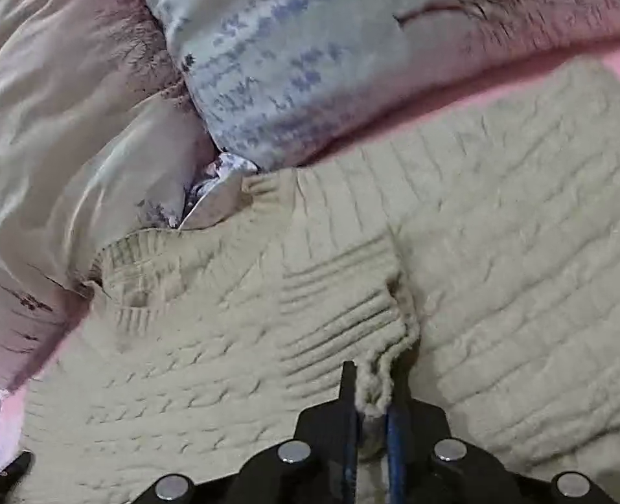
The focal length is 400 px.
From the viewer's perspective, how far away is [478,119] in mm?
165

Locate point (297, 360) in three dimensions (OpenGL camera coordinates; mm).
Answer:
(-5, -39, -142)

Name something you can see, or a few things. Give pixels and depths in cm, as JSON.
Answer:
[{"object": "ribbed cuff", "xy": [339, 300], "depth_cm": 14.6}]

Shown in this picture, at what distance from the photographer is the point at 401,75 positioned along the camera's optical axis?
18.8cm

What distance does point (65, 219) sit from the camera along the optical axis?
269 mm

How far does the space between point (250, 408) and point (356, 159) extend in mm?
132

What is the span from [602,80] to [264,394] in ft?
0.60

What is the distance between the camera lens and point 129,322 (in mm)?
250

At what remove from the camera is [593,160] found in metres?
0.11

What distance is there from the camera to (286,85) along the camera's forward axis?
8.11 inches

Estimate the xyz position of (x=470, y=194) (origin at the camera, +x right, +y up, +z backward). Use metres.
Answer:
(0.061, 0.023, -0.143)

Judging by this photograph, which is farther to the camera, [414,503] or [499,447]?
[499,447]

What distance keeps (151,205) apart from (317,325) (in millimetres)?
183

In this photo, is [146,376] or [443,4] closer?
[443,4]

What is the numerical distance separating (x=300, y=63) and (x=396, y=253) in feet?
0.39

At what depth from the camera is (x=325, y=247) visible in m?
0.18

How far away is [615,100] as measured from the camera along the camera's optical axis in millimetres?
110

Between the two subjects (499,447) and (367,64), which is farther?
(367,64)
